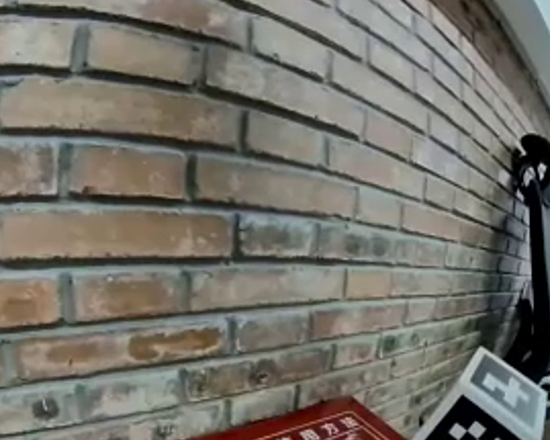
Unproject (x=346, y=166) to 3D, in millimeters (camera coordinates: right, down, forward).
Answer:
(99, -76, 446)

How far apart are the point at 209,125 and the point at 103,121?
0.106 meters

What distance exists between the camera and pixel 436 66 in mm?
574

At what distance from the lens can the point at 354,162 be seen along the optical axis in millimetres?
453

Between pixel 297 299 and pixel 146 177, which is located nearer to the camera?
pixel 146 177

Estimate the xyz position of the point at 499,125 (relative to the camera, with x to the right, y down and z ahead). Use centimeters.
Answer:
(58.8, -28.5, 76.4)

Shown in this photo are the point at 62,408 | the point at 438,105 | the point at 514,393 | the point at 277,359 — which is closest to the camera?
the point at 514,393

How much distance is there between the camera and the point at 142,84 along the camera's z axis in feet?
0.966

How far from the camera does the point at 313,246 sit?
1.365 ft

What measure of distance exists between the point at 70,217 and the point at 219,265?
16.1cm

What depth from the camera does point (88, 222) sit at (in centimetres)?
26.6

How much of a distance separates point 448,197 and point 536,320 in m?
0.399

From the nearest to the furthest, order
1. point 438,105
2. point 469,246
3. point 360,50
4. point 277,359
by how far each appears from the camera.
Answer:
point 277,359 → point 360,50 → point 438,105 → point 469,246

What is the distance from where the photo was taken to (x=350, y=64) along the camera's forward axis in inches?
17.58

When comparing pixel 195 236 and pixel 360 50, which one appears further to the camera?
pixel 360 50

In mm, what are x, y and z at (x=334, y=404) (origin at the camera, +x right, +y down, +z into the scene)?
(99, 281, 418)

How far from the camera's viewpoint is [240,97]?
1.157 feet

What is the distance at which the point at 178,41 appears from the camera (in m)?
0.314

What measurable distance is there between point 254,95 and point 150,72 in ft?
0.379

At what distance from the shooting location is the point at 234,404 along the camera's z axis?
13.85 inches

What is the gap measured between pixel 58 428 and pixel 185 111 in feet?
1.186

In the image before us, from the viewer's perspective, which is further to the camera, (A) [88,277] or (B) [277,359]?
(B) [277,359]

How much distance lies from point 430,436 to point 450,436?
0.013 metres
